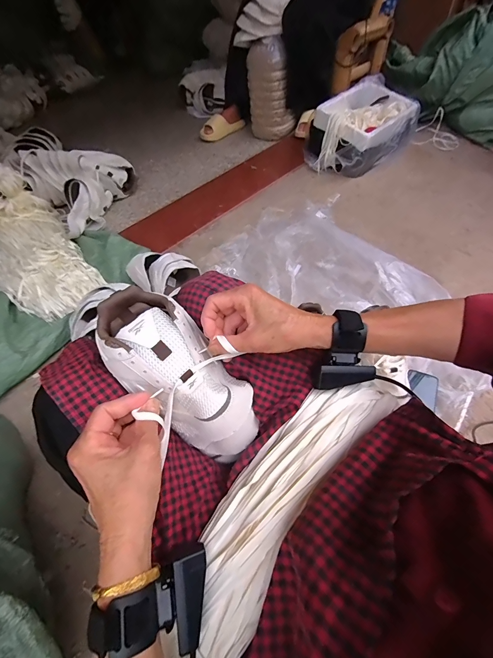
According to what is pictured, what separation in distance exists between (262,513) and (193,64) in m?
2.395

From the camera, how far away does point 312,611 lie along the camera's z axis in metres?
0.193

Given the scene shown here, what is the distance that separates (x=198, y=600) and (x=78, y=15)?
278.4 centimetres

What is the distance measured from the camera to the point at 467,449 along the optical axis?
22.7cm

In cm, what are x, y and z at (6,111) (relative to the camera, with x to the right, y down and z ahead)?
(-122.7, -110.8, 157.9)

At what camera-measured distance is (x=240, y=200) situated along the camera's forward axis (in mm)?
1112

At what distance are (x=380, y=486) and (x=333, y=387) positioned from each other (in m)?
0.123

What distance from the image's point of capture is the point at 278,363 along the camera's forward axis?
1.267 ft

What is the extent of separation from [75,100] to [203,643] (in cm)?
237.8

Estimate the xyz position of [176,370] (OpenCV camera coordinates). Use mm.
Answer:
(-80, 47, 354)

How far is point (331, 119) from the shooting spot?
109.6cm

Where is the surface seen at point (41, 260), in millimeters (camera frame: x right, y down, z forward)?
(-621, -209, 937)

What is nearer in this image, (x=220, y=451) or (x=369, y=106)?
(x=220, y=451)

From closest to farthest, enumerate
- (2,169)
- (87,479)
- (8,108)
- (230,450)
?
(87,479) → (230,450) → (2,169) → (8,108)

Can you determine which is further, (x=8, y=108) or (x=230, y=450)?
(x=8, y=108)

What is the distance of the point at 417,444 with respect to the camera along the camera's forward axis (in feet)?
0.854

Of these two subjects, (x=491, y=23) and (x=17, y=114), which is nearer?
(x=491, y=23)

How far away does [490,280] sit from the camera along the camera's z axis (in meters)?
0.965

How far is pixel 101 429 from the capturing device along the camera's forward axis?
0.288m

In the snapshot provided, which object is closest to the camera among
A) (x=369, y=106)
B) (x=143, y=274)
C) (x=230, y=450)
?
(x=230, y=450)

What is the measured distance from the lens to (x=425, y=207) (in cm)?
109.3

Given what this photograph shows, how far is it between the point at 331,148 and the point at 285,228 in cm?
39.5

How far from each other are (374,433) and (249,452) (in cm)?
13.9
